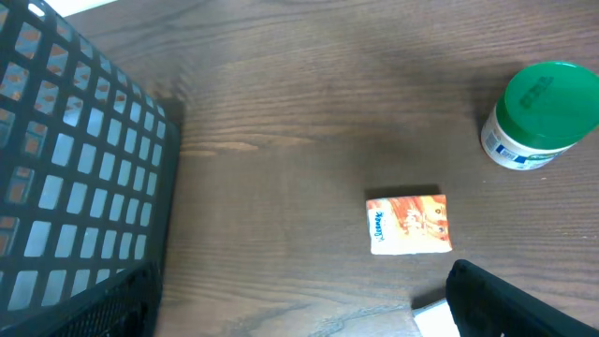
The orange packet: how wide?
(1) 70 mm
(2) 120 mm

1

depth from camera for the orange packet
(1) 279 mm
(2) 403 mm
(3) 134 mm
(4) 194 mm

1

